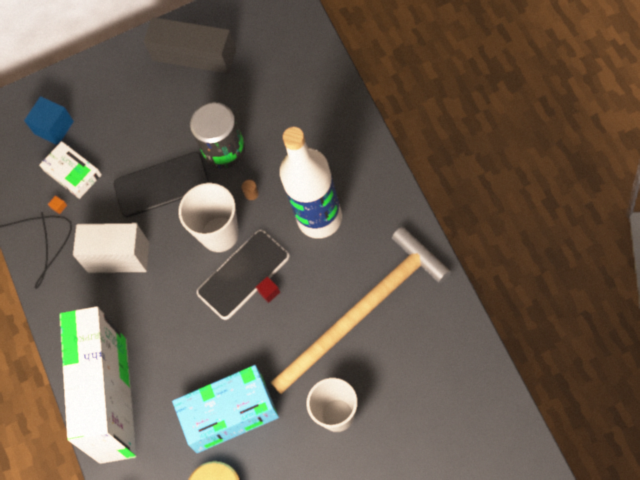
The estimated depth of the bottle at (309,187) from the camera is 1.9 m.
The distance from the camera to the hammer at (366,305) is 2.0 m.
The phone at (242,274) sits 2.1 m from the camera.
The depth at the box at (70,170) is 2.2 m.
From the lens, point (99,245) is about 2.0 m away.
From where the picture was taken, point (499,49) is about 3.0 m away.
